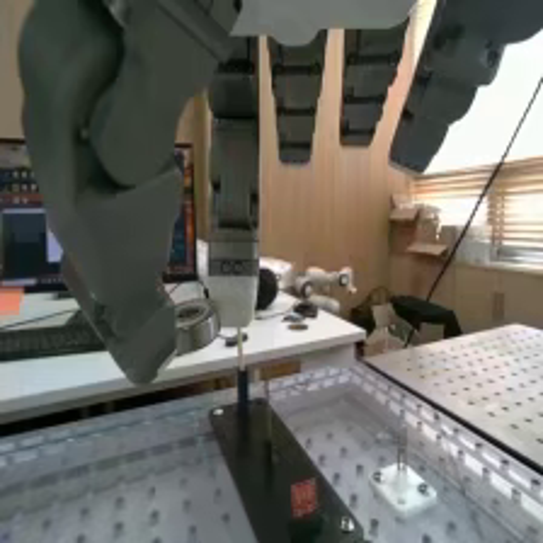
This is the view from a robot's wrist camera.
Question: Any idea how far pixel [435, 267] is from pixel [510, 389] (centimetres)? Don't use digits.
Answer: Two hundred sixty-eight centimetres

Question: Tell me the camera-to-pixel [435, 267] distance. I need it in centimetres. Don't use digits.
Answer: Two hundred eighty-seven centimetres

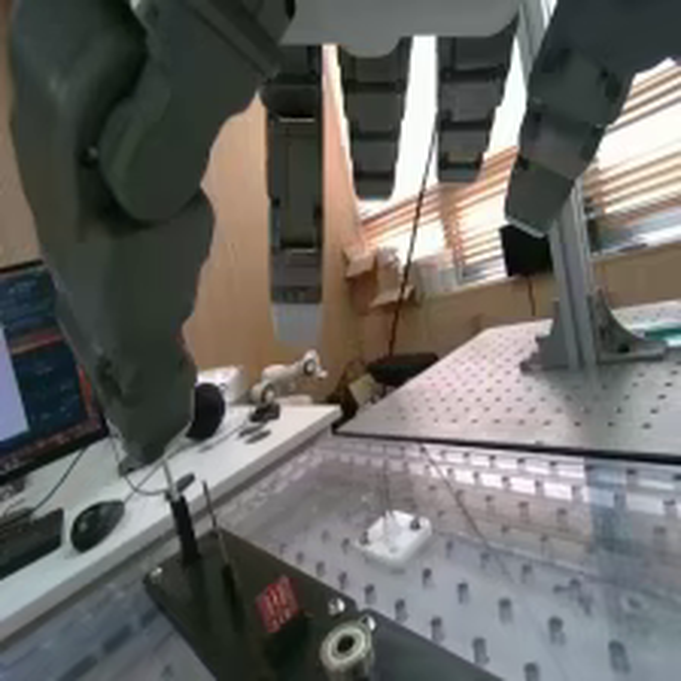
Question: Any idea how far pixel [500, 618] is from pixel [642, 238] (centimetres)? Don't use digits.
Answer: Two hundred thirty-three centimetres

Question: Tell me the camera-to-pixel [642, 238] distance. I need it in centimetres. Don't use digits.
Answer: Two hundred one centimetres

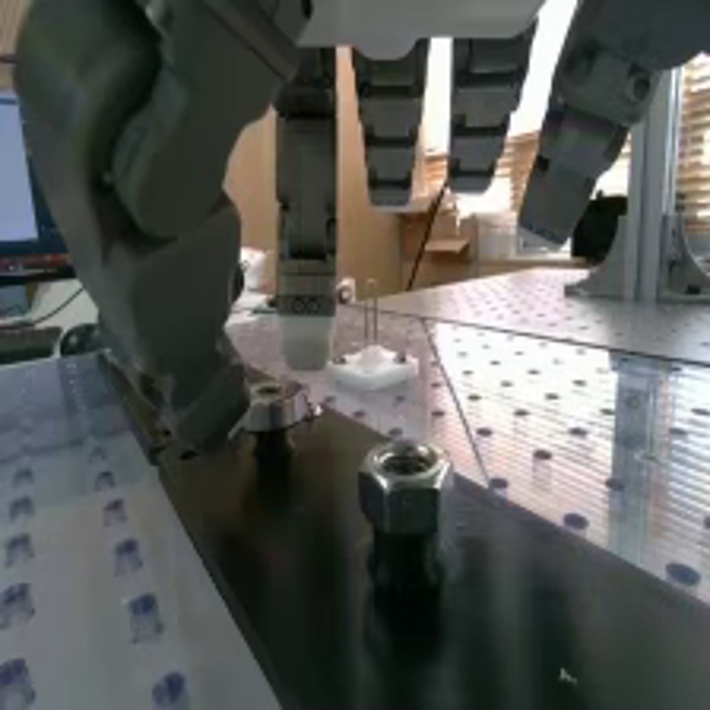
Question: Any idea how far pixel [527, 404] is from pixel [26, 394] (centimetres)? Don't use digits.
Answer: Twenty-eight centimetres

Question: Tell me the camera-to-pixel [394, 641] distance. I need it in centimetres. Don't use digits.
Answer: Eight centimetres

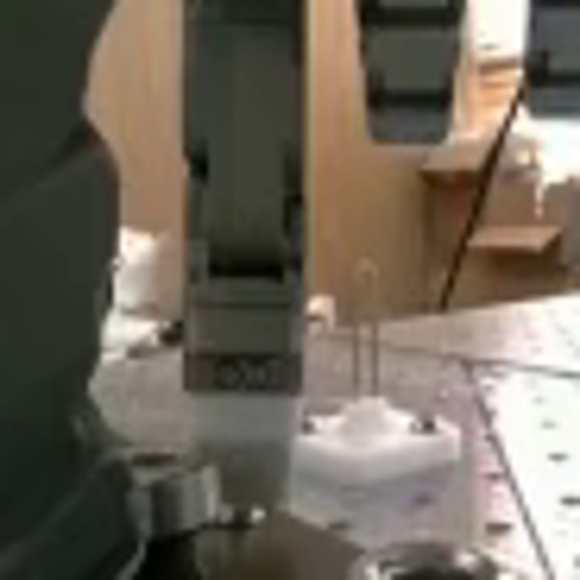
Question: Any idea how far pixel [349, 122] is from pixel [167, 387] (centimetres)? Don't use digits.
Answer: Two hundred ninety-six centimetres

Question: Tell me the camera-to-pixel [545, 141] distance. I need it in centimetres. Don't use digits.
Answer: Three hundred seven centimetres

